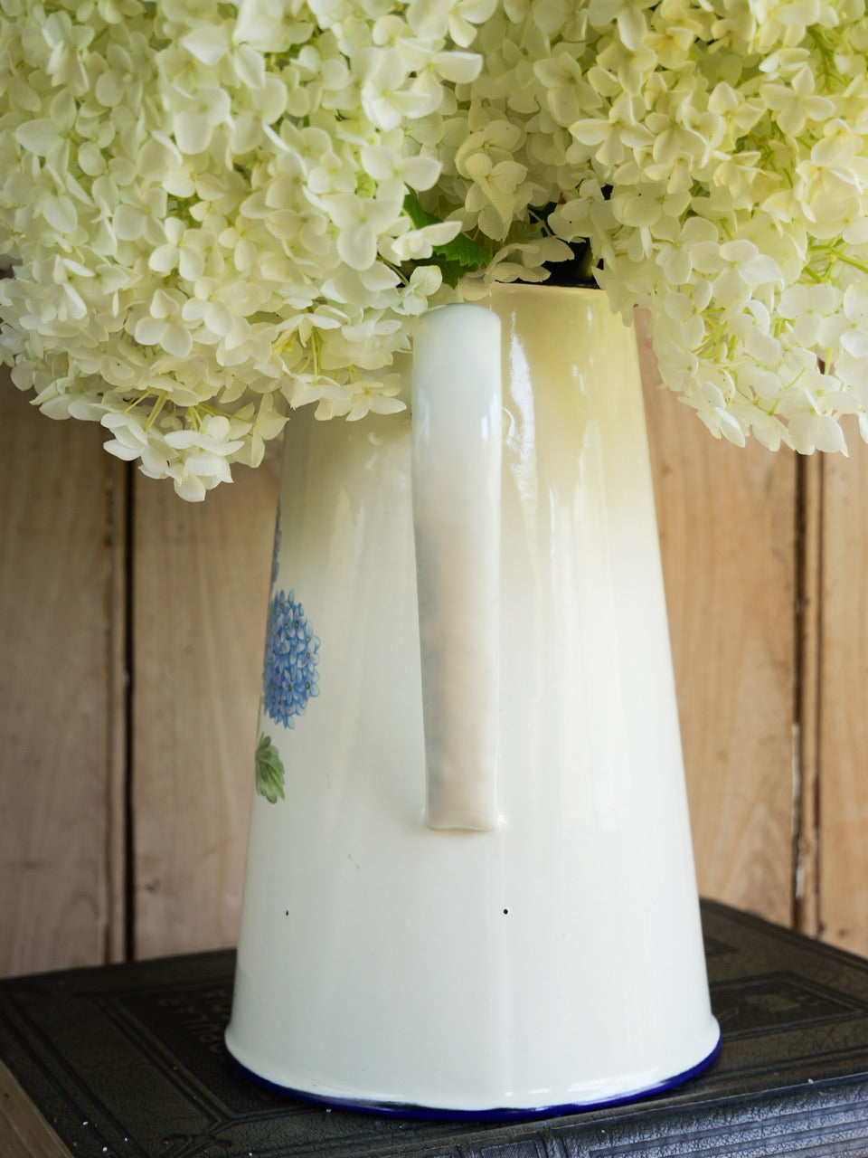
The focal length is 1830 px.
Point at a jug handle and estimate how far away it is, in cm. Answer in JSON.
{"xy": [458, 558], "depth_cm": 57.7}
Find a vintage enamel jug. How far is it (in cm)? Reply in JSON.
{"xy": [476, 744], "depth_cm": 58.5}
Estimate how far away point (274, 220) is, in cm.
54.8
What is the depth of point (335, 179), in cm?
54.8
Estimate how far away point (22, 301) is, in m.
0.589
